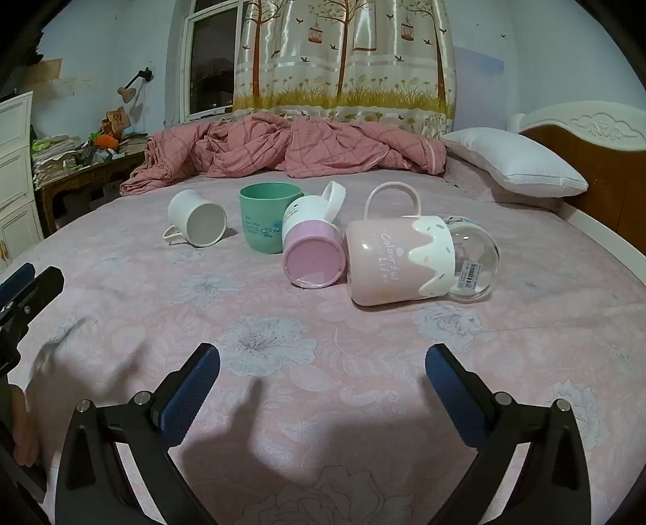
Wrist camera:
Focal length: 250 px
**Question:** Pick the farther one: the spot at x=267, y=106 or the green cup at x=265, y=217.
**Answer:** The spot at x=267, y=106.

**Question:** If I'm looking through this camera, how far away is the white-and-lilac mug at x=313, y=242? (Unit: inches)
**Answer:** 9.2 inches.

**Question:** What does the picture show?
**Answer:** Several mugs and a clear glass container sit on a bed with a pale pink floral sheet, in front of a bunched-up pink blanket and a white pillow, with black gripper jaws in the foreground.

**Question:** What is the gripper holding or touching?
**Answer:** The gripper is open and isn't holding anything.

